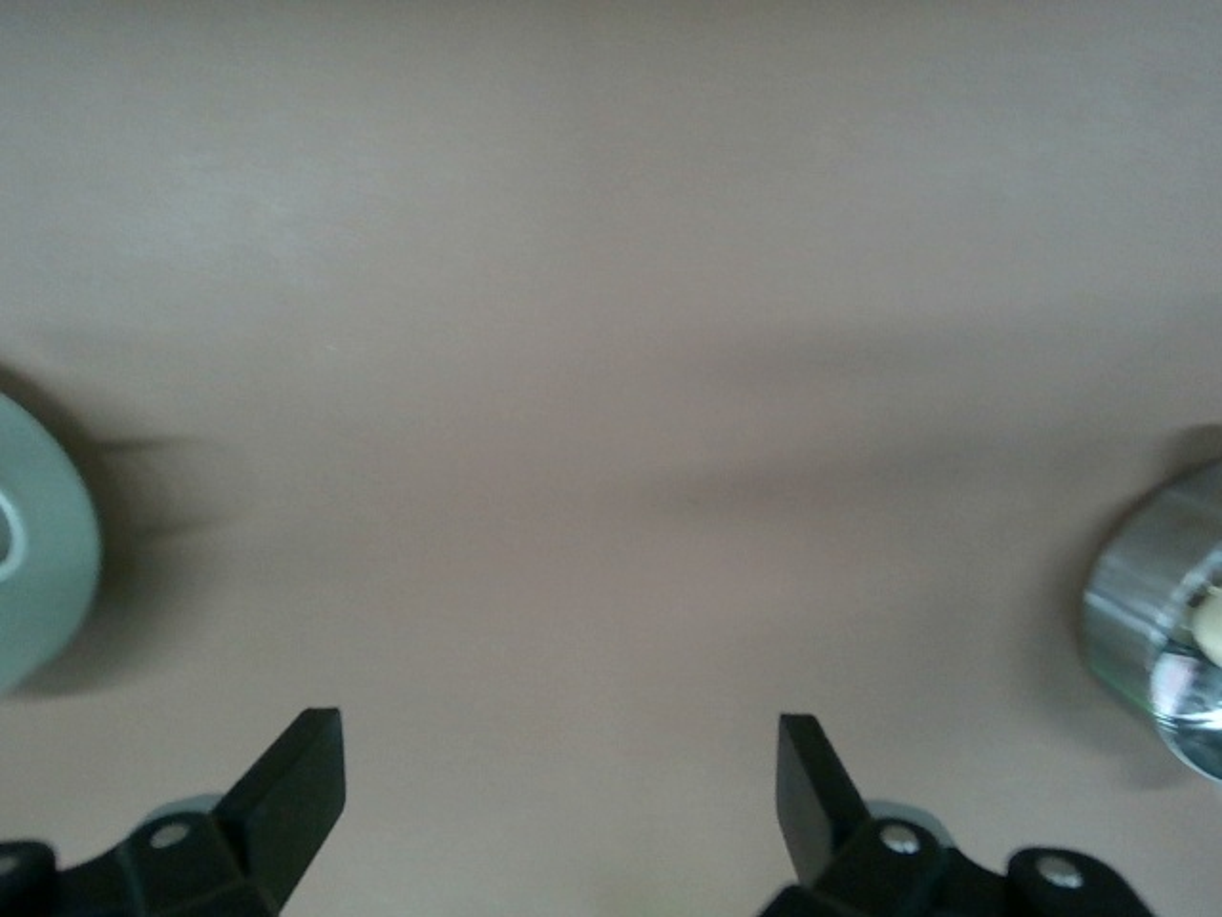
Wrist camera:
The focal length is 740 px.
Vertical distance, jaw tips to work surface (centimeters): 37.2
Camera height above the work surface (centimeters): 51.3
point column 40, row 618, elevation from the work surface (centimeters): 6.7
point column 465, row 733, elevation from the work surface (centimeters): 0.0
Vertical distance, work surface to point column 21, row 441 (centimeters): 3.5
